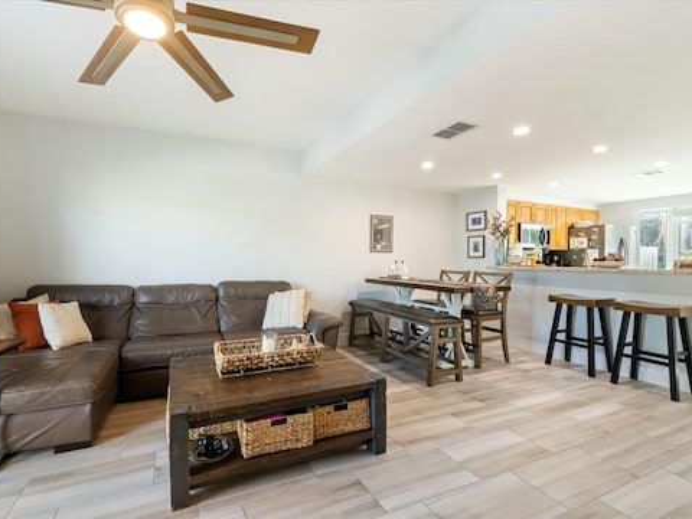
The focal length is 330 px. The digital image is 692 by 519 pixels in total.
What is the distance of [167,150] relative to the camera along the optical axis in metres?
3.43

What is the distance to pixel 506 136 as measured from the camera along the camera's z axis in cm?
320

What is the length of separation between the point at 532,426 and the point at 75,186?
4543mm

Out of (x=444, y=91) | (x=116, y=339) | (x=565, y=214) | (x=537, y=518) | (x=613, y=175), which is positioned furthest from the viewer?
(x=565, y=214)

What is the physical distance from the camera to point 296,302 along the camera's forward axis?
137 inches

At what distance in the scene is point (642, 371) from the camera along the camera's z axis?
3.59 meters

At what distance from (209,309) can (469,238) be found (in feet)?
13.7

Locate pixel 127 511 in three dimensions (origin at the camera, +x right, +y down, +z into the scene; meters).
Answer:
(-1.02, 1.17, 1.38)

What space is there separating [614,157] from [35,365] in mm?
5836

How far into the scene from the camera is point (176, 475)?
1417 mm

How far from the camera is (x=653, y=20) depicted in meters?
1.76

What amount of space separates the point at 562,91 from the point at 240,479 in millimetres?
3116

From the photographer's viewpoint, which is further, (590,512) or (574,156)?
(574,156)

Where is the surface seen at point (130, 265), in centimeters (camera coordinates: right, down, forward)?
(-238, 7, 326)

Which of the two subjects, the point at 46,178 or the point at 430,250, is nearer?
the point at 46,178

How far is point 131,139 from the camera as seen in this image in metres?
3.26

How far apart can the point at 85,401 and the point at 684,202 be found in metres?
9.11

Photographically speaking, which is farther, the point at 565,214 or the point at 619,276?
the point at 565,214

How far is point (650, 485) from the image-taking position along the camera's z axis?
194cm

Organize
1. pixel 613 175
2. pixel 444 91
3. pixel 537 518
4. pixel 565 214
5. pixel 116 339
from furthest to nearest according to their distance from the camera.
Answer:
1. pixel 565 214
2. pixel 613 175
3. pixel 116 339
4. pixel 444 91
5. pixel 537 518

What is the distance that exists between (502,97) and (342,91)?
46.8 inches

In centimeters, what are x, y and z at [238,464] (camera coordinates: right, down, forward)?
(-56, 104, 159)

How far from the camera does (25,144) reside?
110 inches
